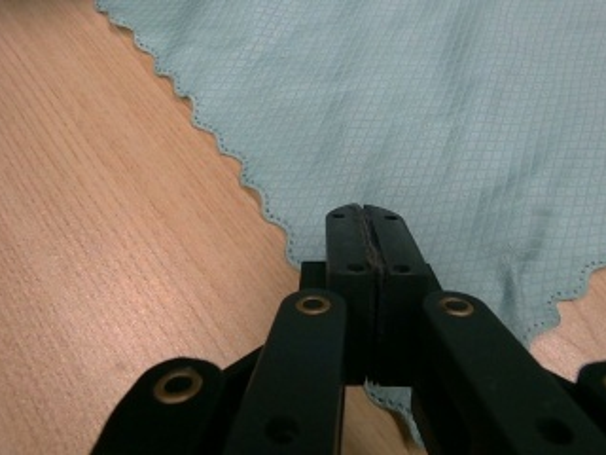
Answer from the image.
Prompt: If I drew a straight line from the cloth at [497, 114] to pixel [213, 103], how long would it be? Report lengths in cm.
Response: 9.3

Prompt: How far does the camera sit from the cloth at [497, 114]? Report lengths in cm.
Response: 13.1

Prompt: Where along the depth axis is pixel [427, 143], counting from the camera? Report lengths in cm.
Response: 12.8

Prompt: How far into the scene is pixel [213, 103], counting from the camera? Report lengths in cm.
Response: 13.8

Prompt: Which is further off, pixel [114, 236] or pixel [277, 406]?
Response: pixel [114, 236]

